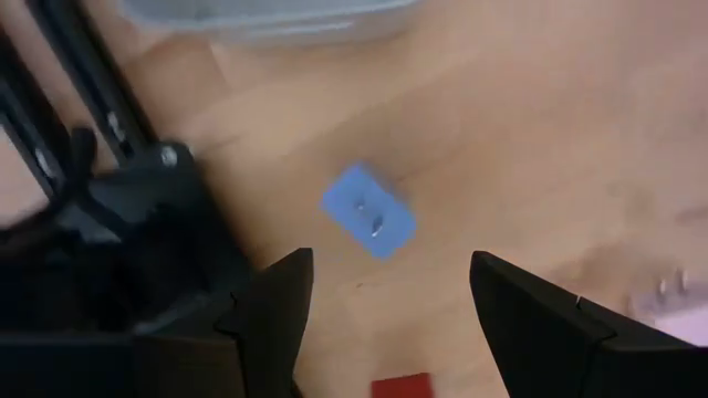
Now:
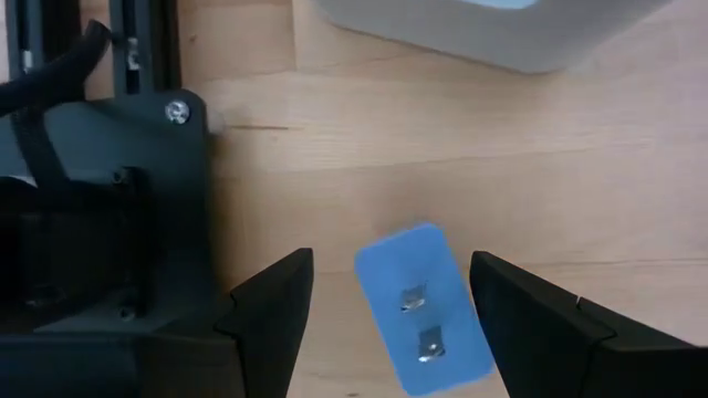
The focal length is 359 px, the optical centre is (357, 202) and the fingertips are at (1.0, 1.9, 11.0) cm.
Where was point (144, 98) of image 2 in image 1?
[140, 158]
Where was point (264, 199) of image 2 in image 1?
[251, 188]
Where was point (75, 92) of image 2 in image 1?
[87, 172]
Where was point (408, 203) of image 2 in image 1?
[342, 153]
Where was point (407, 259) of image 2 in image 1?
[352, 189]
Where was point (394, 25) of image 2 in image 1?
[285, 36]
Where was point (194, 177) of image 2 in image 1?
[200, 196]
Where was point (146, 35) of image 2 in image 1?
[118, 109]
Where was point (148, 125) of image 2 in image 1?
[151, 175]
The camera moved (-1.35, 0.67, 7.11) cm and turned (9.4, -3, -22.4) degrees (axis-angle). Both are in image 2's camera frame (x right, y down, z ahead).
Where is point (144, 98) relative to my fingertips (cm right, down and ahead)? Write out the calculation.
Match in image 1: (140, 158)
Lens distortion: small
Without the rotation = (140, 158) rotated by (-9.4, 3, 22.4) degrees = (189, 144)
Disparity in y = 144 - 98 = 46 px
Pixels from centre = 144 - 202 = -58 px
Depth = (focal length * move down - pixels from centre * move ahead) / disparity = (359 * 0.67 - (-58) * 7.11) / 46 = (240.53 - (-412.38)) / 46 = 652.91 / 46 = 14.2 cm
Right of the camera = (x - centre x) * depth / focal length = (144 - 357) * 14.2 / 359 = -8.4 cm
Down from the camera = (y - centre y) * depth / focal length = (98 - 202) * 14.2 / 359 = -4.1 cm
Offset = (right, down, depth) - fingertips = (-8.4, -4.1, 14.2) - (1.0, 1.9, 11.0) = (-9.4, -6.0, 3.2) cm
If I closed now, would that point be between the fingertips? no
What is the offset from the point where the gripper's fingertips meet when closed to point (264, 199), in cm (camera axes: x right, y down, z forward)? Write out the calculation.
Match in image 1: (251, 188)
Lens distortion: small
Without the rotation = (251, 188) rotated by (-9.4, 3, 22.4) degrees = (273, 210)
Disparity in y = 210 - 199 = 11 px
Pixels from centre = 210 - 202 = 8 px
Depth = (focal length * move down - pixels from centre * move ahead) / disparity = (359 * 0.67 - 8 * 7.11) / 11 = (240.53 - 56.88) / 11 = 183.65 / 11 = 16.7 cm
Right of the camera = (x - centre x) * depth / focal length = (264 - 357) * 16.7 / 359 = -4.3 cm
Down from the camera = (y - centre y) * depth / focal length = (199 - 202) * 16.7 / 359 = -0.1 cm
Offset = (right, down, depth) - fingertips = (-4.3, -0.1, 16.7) - (1.0, 1.9, 11.0) = (-5.3, -2.0, 5.7) cm
If I closed now, would that point be between the fingertips? no
